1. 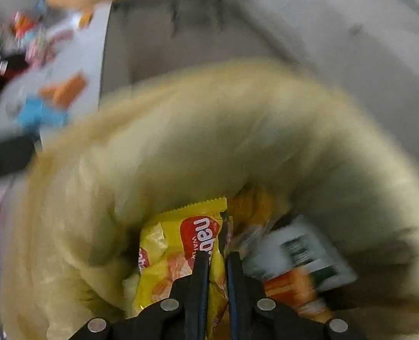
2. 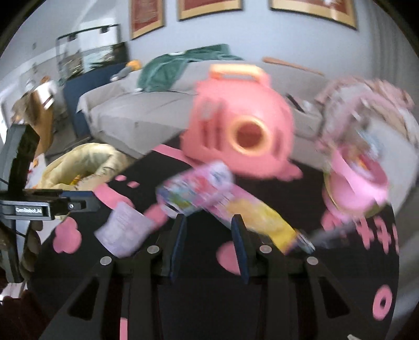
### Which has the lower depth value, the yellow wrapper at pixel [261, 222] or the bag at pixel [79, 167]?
the yellow wrapper

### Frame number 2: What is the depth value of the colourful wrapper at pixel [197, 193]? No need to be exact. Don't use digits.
twenty-three centimetres

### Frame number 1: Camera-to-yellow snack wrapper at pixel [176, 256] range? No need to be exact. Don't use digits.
thirteen centimetres

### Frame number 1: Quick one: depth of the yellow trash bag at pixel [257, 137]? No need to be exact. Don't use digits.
fourteen centimetres

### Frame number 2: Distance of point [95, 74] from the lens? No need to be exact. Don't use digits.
one hundred thirty-two centimetres

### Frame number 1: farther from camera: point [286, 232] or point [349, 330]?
point [286, 232]

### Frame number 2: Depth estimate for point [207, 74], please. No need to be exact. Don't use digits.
one hundred seven centimetres

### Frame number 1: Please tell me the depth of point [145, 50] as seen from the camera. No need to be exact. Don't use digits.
one hundred fourteen centimetres

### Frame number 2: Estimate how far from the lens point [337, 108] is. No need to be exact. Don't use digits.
thirty-seven centimetres

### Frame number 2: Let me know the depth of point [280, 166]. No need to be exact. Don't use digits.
twenty-five centimetres

